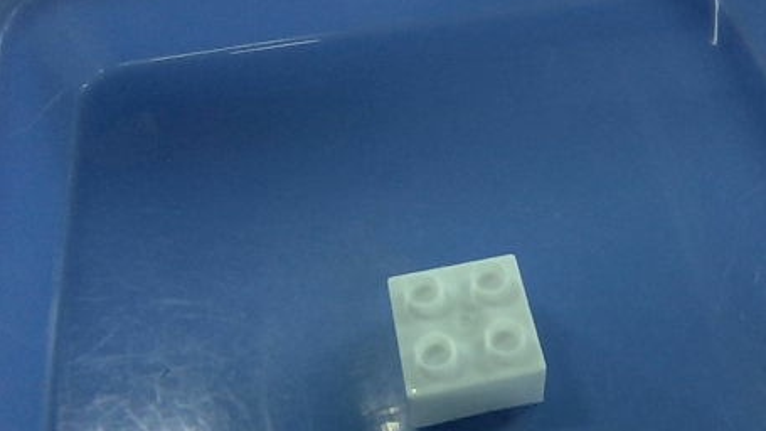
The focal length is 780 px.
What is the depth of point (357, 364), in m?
0.197
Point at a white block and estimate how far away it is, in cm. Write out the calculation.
Pixel: (470, 351)
Edge pixels: (453, 266), (480, 410)
Size in the image = √((480 - 453)² + (410 - 266)²) = 147 px
True size ≈ 3.4 cm
Depth = focal length × true size / size in the image = 780 × 3.4 / 147 = 18.0 cm
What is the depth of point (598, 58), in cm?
25.8
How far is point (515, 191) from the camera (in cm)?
22.7
